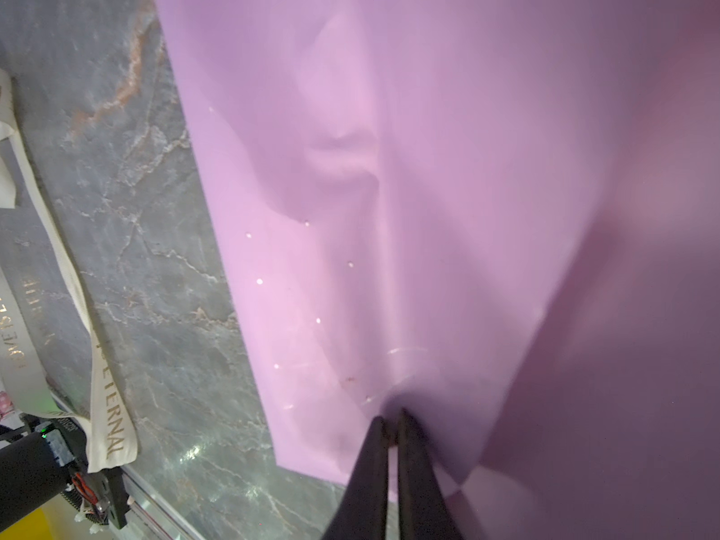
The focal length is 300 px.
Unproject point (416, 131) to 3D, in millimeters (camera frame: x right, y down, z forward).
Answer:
(12, -28, 64)

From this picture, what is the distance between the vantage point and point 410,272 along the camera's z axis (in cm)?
7.7

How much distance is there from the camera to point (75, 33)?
0.137 m

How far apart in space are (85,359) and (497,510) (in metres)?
0.301

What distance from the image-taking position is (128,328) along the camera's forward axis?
0.643 feet

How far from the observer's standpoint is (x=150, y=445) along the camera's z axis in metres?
0.231

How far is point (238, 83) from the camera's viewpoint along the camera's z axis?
9.0cm

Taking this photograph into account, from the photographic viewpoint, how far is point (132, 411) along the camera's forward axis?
23.2 centimetres

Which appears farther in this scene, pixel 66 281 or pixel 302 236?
pixel 66 281

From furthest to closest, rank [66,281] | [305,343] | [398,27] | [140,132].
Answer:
[66,281] > [140,132] > [305,343] > [398,27]

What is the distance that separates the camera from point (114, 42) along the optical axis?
0.405 feet

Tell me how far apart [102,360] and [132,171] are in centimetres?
14.1

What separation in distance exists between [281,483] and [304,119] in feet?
0.483

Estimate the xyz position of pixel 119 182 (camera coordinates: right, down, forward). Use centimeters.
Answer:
(-11.0, -3.9, 15.2)

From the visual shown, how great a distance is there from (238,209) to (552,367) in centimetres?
10.4

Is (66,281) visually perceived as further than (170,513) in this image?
No

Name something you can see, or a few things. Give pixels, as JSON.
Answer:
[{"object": "long cream printed ribbon", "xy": [25, 327]}]

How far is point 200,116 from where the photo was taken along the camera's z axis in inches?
4.24
